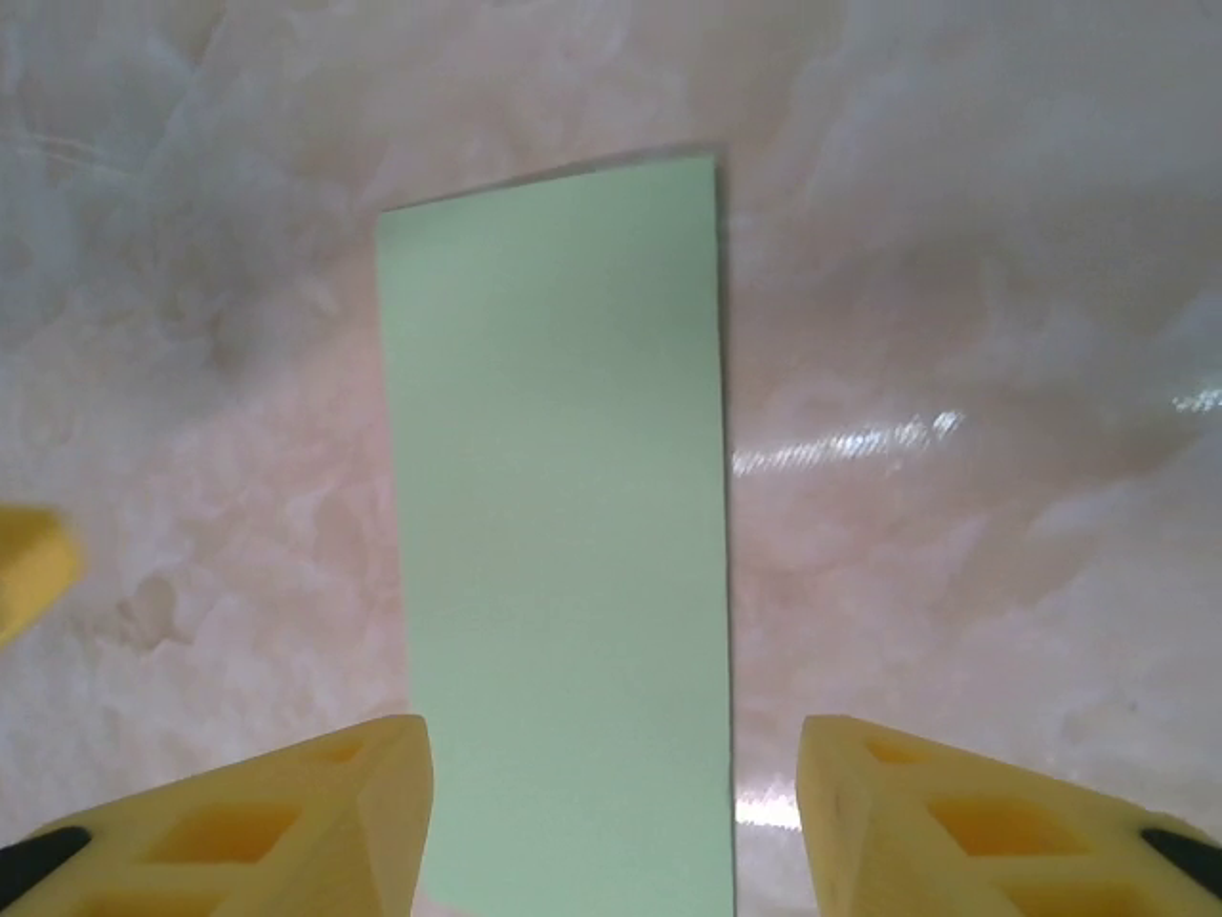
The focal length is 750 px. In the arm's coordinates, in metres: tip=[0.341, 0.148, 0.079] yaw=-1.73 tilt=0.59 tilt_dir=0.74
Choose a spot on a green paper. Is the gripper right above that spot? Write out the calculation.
Green paper: at (548, 306)
Where the gripper would land: (773, 607)
Error right in the image: about -0.053 m
Error up in the image: about 0.064 m
Image right, in the arm's axes = (cos(yaw), sin(yaw)) = (cos(-1.73), sin(-1.73)) = (-0.159, -0.987)
Image up, in the arm's axes = (-sin(yaw), cos(yaw)) = (0.987, -0.159)
Move = error right * image right + error up * image up = -0.053 * (-0.159, -0.987) + 0.064 * (0.987, -0.159) = (0.072, 0.042) m
Target = tip + move = (0.341, 0.148) + (0.072, 0.042) = (0.413, 0.190) m
Length of the move = sqrt(0.072^2 + 0.042^2) = 0.083 m
Lined up (within 0.02 m)? 0.083 >= 0.02, so no
